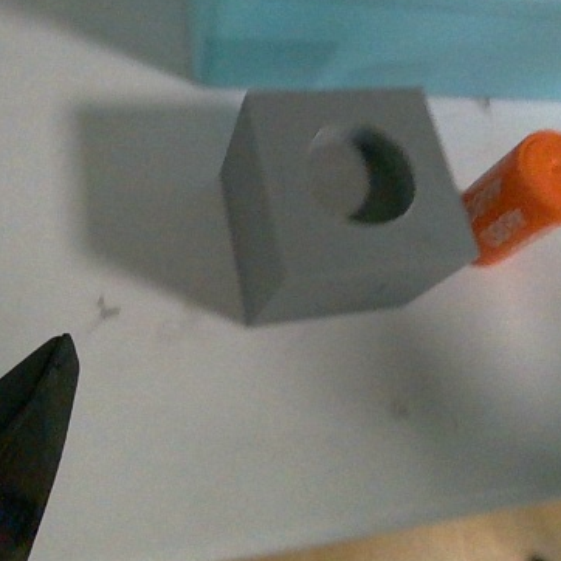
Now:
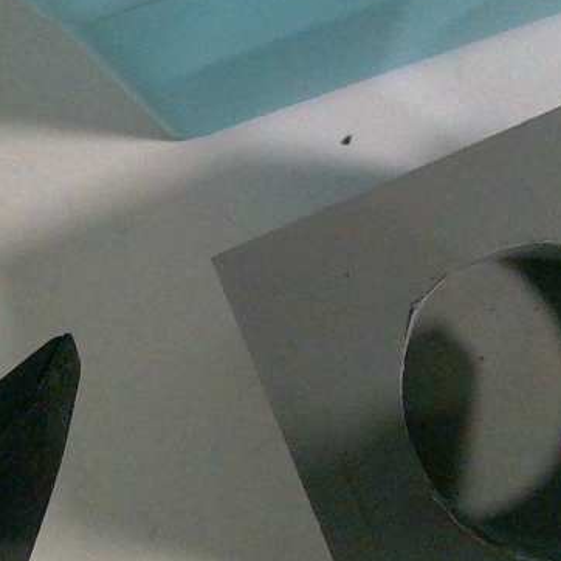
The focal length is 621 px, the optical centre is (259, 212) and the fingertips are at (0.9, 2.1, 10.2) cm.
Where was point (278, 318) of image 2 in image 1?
[269, 118]
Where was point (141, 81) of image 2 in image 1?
[215, 32]
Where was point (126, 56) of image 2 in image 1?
[219, 15]
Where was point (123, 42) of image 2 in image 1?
[222, 8]
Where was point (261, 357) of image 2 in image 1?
[258, 129]
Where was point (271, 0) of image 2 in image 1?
[288, 17]
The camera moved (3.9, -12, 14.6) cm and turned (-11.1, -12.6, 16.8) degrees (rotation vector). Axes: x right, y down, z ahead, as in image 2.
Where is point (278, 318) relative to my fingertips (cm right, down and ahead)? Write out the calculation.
Match in image 1: (269, 118)
Lens distortion: small
Without the rotation = (269, 118) rotated by (11.1, 12.6, -16.8) degrees = (362, -33)
Disparity in y = -33 − 318 = -351 px
Pixels from centre = -33 − 212 = -245 px
Depth = (focal length × move down − pixels from centre × move ahead) ÷ disparity = (621 × (-12) − (-245) × 14.6) ÷ (-351) = (-7452 − (-3577)) ÷ (-351) = -3875 ÷ (-351) = 11.0 cm
Right of the camera = (x − centre x) × depth ÷ focal length = (278 − 259) × 11.0 ÷ 621 = 0.3 cm
Down from the camera = (y − centre y) × depth ÷ focal length = (318 − 212) × 11.0 ÷ 621 = 1.9 cm
Offset = (right, down, depth) − fingertips = (0.3, 1.9, 11.0) − (0.9, 2.1, 10.2) = (-0.6, -0.2, 0.8) cm
Would the fingertips close on that exact spot? maybe
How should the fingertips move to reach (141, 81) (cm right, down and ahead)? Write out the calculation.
Match in image 1: (215, 32)
Lens distortion: small
Without the rotation = (215, 32) rotated by (11.1, 12.6, -16.8) degrees = (280, -104)
Disparity in y = -104 − 81 = -185 px
Pixels from centre = -104 − 212 = -316 px
Depth = (focal length × move down − pixels from centre × move ahead) ÷ disparity = (621 × (-12) − (-316) × 14.6) ÷ (-185) = (-7452 − (-4613.6)) ÷ (-185) = -2838.4 ÷ (-185) = 15.3 cm
Right of the camera = (x − centre x) × depth ÷ focal length = (141 − 259) × 15.3 ÷ 621 = -2.9 cm
Down from the camera = (y − centre y) × depth ÷ focal length = (81 − 212) × 15.3 ÷ 621 = -3.2 cm
Offset = (right, down, depth) − fingertips = (-2.9, -3.2, 15.3) − (0.9, 2.1, 10.2) = (-3.8, -5.3, 5.1) cm
Would the fingertips close on that exact spot? no
